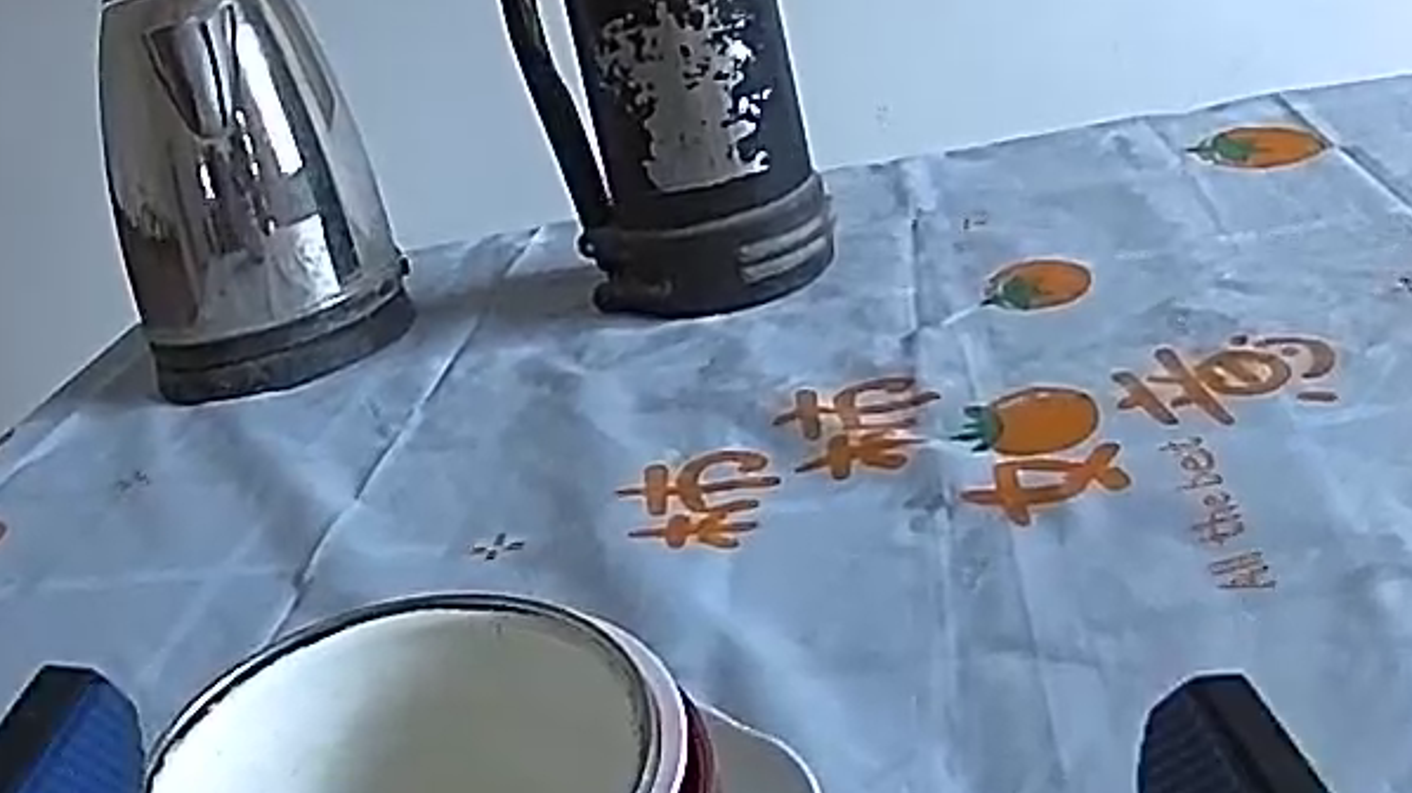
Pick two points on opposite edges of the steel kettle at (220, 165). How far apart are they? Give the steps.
True span ≈ 14.8 cm
Edges: (111, 195), (357, 128)
Span in the image = √((357 - 111)² + (195 - 128)²) = 255 px
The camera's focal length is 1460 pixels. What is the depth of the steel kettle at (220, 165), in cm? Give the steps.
Depth = focal length × true span / span in the image = 1460 × 14.8 / 255 = 84.7 cm
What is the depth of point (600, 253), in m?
0.774
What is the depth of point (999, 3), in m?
1.948
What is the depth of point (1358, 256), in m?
0.617
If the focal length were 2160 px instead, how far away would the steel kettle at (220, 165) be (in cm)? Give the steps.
Depth = focal length × true span / span in the image = 2160 × 14.8 / 255 = 125.4 cm
